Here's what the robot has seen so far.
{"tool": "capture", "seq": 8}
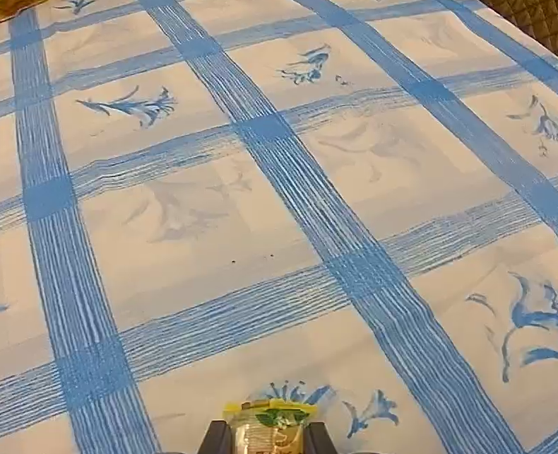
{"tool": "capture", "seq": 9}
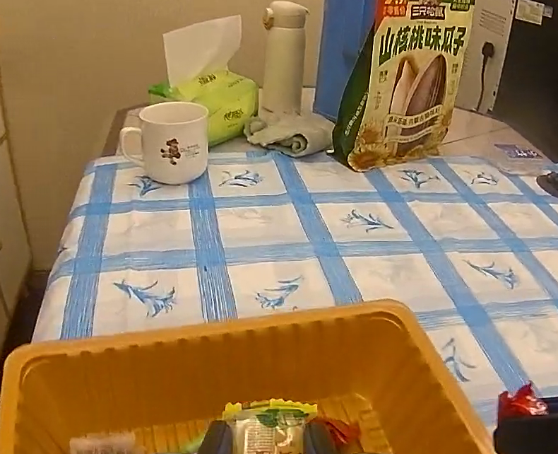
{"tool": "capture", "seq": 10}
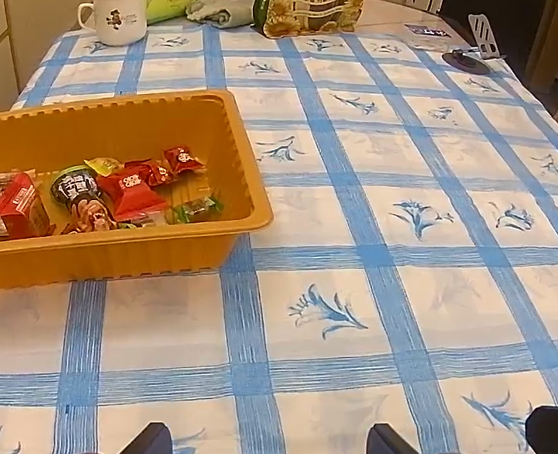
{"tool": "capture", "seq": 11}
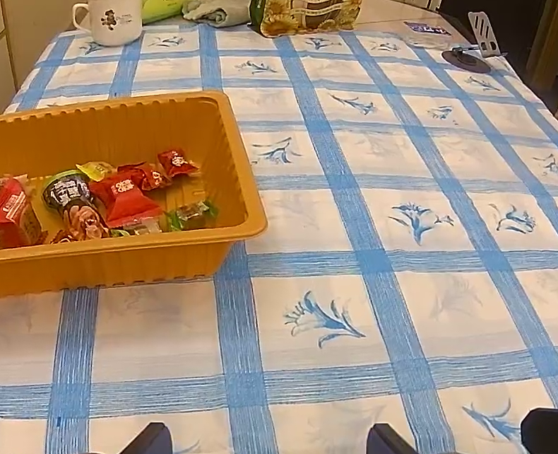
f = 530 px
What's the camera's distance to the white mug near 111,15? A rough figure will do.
71 centimetres or so.
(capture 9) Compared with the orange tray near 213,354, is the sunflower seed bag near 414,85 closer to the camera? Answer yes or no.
No.
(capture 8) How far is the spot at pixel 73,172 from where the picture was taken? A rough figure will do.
The spot at pixel 73,172 sits about 27 centimetres away.
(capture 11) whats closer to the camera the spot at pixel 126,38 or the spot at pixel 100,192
The spot at pixel 100,192 is the nearer one.
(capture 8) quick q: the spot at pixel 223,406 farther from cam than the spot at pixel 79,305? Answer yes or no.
No.
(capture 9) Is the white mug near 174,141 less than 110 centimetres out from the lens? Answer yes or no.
Yes.
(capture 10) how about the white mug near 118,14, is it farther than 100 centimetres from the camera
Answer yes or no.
No.
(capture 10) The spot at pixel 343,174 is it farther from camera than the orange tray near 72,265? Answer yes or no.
Yes.
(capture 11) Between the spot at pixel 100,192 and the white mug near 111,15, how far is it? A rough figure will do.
I'd say 41 centimetres.
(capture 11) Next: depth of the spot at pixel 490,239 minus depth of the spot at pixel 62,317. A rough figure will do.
The spot at pixel 490,239 is 12 centimetres farther back.
